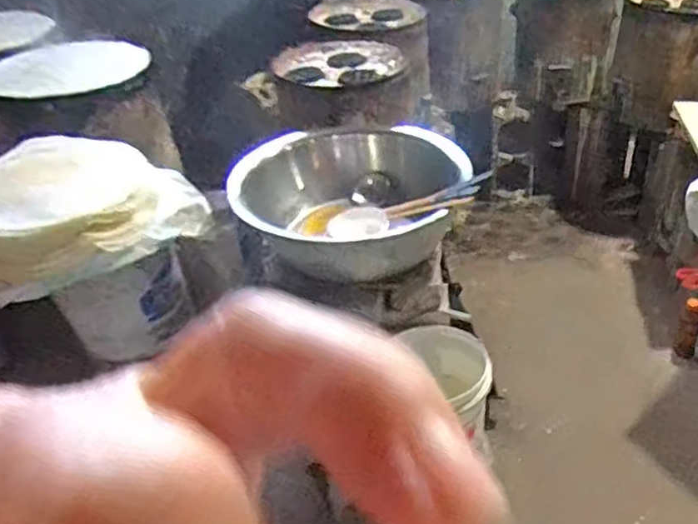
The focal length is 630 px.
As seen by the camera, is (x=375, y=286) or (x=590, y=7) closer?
(x=375, y=286)

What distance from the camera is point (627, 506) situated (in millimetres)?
1398

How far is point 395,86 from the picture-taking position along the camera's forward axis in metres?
1.71

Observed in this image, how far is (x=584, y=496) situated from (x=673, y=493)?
22.8 centimetres

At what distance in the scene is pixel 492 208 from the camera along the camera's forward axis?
2.51 metres

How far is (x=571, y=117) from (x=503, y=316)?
0.85 m

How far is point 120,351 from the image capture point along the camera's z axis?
1496 mm

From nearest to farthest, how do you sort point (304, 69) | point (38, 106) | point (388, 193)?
point (388, 193) < point (304, 69) < point (38, 106)

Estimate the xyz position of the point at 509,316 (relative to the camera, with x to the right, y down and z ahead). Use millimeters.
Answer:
(521, 176, 1973)

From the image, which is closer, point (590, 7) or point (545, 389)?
point (545, 389)

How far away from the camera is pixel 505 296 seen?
203.2 cm

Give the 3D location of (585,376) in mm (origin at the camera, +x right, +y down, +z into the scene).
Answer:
(701, 332, 1744)

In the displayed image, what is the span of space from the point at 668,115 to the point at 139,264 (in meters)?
1.63

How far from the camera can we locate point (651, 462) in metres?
1.49

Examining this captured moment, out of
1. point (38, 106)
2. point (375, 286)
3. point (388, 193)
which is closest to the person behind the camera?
point (375, 286)

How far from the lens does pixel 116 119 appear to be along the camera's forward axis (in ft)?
5.78

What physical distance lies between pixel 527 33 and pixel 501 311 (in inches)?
39.02

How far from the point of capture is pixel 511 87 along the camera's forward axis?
234.2cm

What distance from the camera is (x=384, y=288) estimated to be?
138.9 centimetres

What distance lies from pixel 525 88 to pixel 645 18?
458 millimetres

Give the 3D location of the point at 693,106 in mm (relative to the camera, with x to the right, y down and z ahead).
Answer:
(1028, -467, 1812)

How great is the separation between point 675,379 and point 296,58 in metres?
1.36

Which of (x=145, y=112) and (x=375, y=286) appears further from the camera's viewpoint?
(x=145, y=112)
